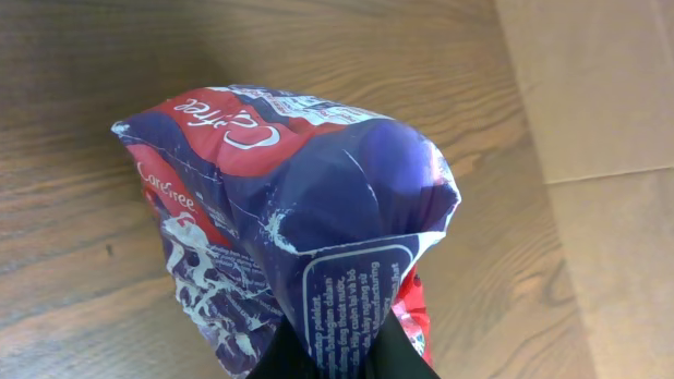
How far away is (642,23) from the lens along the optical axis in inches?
16.21

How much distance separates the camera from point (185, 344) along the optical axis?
225 millimetres

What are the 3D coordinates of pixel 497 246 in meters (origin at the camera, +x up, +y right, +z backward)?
(-0.074, 0.208, -0.461)

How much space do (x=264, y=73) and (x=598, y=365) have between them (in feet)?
2.085

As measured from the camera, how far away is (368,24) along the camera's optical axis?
0.372 meters

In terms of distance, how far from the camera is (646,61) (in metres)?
0.418

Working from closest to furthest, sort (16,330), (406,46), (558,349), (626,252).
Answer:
(16,330), (406,46), (626,252), (558,349)

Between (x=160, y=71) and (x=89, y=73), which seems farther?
(x=160, y=71)

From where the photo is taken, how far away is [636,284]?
18.97 inches

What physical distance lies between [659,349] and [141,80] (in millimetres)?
677

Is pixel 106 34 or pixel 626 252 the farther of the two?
pixel 626 252

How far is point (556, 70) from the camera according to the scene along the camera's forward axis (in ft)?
1.614

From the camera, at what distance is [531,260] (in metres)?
0.507

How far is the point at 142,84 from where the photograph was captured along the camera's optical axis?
0.231 m

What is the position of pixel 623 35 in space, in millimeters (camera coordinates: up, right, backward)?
(186, 344, -427)

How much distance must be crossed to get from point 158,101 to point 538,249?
52.9 centimetres

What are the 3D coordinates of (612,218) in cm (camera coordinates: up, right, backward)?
(-3.9, 37.3, -48.3)

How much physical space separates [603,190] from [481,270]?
217 mm

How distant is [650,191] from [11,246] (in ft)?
2.036

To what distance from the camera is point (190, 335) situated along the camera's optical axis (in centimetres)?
22.8

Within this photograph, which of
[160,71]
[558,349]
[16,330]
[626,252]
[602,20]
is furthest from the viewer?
[558,349]

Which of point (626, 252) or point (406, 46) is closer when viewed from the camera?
point (406, 46)

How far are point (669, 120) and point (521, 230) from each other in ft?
0.676
